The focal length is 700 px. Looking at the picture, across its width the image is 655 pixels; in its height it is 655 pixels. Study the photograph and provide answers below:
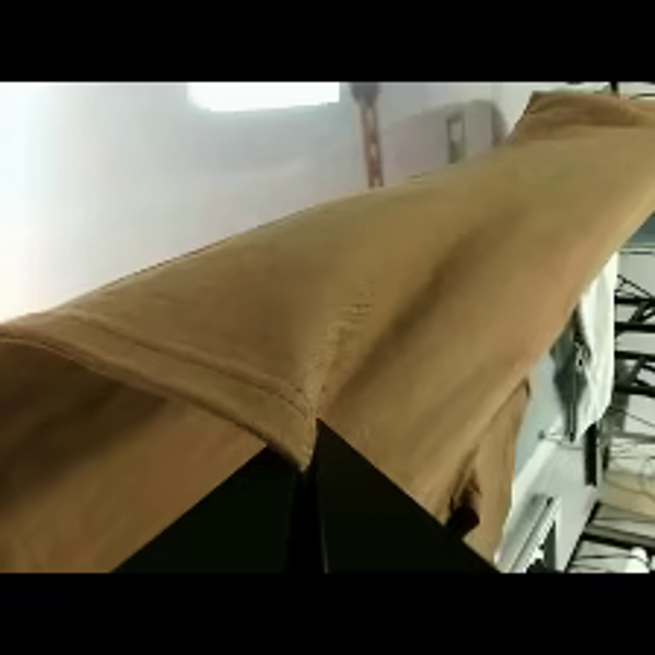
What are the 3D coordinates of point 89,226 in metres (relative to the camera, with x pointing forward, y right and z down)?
(0.298, -0.091, -0.047)

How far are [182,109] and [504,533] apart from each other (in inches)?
25.89

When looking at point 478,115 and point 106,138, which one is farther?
point 478,115

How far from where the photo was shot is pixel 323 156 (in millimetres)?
435

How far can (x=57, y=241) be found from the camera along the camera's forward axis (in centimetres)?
28.6

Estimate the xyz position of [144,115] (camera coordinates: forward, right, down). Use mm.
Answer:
(317, -72, -101)

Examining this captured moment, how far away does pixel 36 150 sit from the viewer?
274mm

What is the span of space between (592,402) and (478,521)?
416mm

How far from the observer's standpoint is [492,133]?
669mm

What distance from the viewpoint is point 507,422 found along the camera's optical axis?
763mm

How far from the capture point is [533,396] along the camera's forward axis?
858 millimetres

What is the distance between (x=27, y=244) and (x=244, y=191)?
0.135 meters

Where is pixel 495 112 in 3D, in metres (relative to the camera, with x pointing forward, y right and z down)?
(0.669, 0.182, -0.215)

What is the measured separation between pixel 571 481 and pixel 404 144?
71.9 centimetres

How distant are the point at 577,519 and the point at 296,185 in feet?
2.959

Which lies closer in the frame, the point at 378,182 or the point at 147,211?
the point at 147,211

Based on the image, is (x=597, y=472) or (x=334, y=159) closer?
(x=334, y=159)

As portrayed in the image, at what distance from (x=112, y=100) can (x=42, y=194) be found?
2.17 inches

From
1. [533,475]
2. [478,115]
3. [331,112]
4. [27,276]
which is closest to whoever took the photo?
[27,276]

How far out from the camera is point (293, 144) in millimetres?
410

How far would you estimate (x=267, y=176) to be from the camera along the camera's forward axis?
0.394 m

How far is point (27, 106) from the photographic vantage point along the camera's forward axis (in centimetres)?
26.9

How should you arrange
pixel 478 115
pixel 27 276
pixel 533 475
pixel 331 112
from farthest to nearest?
1. pixel 533 475
2. pixel 478 115
3. pixel 331 112
4. pixel 27 276
